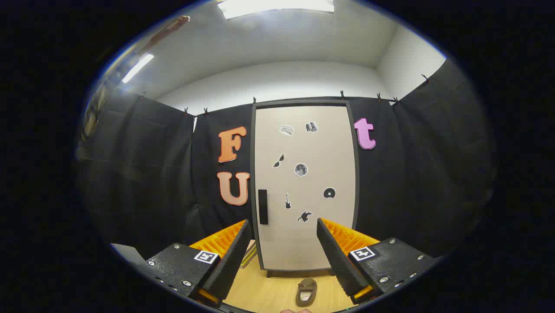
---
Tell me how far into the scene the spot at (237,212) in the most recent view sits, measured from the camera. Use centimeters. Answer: Maybe 103.5cm.
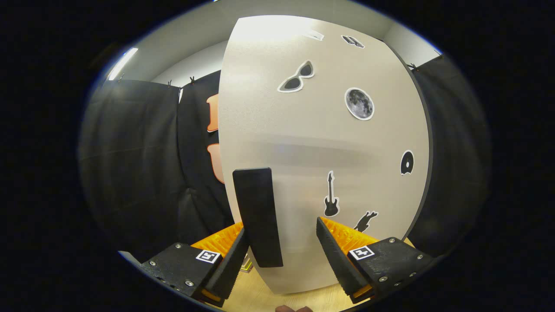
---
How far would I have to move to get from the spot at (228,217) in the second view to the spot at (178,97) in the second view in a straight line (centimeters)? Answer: ~117.7cm
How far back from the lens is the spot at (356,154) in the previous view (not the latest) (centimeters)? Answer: Roughly 44.9cm.
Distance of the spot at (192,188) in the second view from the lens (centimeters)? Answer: Depth: 82.9cm.
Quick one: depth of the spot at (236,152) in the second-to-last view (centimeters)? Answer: Its depth is about 110.7cm.
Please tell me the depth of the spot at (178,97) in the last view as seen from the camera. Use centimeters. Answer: Close to 84.9cm.
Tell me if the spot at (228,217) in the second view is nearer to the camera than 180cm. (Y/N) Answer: Y
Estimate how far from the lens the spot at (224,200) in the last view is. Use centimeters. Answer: Somewhere near 81.5cm.
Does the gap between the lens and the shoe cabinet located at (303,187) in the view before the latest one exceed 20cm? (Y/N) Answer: Y
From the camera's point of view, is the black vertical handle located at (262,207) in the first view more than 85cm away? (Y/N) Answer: N
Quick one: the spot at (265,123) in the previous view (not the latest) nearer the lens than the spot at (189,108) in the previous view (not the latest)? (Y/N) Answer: Y
